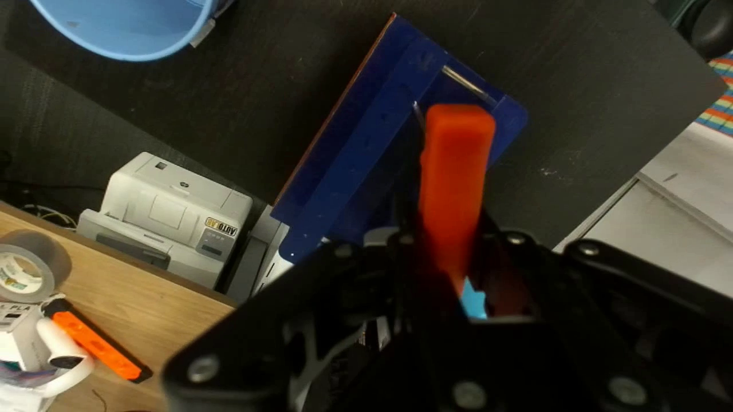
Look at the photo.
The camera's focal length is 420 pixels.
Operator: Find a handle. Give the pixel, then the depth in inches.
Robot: [455, 172], 5.2 inches
